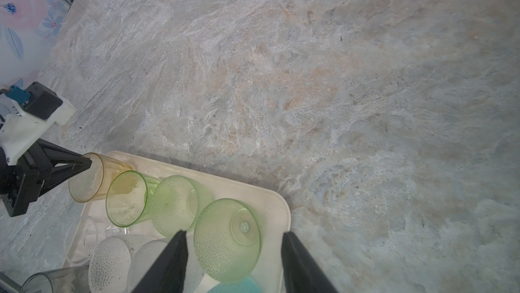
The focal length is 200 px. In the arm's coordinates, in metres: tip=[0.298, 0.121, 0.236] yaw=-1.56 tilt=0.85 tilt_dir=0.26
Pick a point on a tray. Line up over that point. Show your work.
Tray: at (268, 202)
Where the gripper would land: (273, 217)
Gap right in the image ≈ -0.008 m
Gap up in the image ≈ 0.019 m
Image right, in the arm's axes = (cos(yaw), sin(yaw)) = (cos(-1.56), sin(-1.56)) = (0.011, -1.000)
Image up, in the arm's axes = (-sin(yaw), cos(yaw)) = (1.000, 0.011)
Move = gap right × image right + gap up × image up = -0.008 × (0.011, -1.000) + 0.019 × (1.000, 0.011) = (0.019, 0.008) m
New position = tip + move = (0.298, 0.121) + (0.019, 0.008) = (0.317, 0.129) m
Length of the move = √(0.019² + 0.008²) = 0.021 m
Lined up before the move (within 0.02 m)? 0.021 ≥ 0.02, so no
